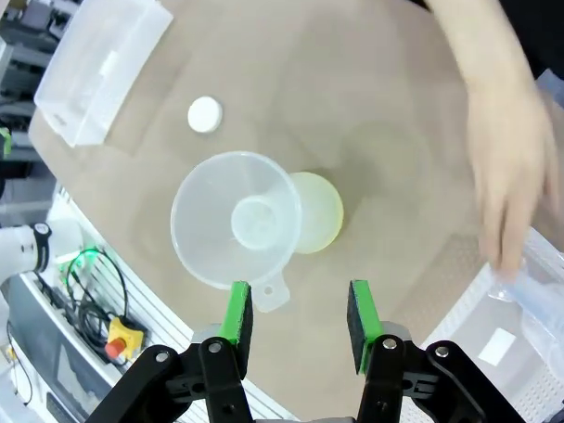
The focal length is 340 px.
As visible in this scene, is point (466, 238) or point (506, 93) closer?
point (506, 93)

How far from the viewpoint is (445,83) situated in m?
0.373

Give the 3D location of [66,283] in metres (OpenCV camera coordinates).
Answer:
(-0.557, 0.183, 0.726)

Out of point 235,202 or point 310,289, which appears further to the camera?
point 310,289

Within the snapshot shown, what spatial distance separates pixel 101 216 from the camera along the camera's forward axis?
563 mm

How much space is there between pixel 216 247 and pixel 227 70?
12.42 inches

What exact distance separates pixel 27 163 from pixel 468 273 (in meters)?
2.666

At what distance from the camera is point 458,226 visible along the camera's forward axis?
377 mm

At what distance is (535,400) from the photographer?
12.18 inches

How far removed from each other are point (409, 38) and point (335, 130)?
0.542 ft

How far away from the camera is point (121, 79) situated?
49.7 cm

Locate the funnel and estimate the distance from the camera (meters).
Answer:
(237, 220), 0.285 meters

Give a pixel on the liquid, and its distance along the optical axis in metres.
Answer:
(322, 212), 0.418 metres

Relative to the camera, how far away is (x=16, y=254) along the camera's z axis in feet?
1.876

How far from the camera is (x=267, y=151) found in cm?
45.2

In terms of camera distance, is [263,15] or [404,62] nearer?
[404,62]

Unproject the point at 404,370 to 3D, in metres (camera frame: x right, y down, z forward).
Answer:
(0.038, 0.050, 0.092)

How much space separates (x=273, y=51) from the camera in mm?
443

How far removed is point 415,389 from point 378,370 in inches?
0.83
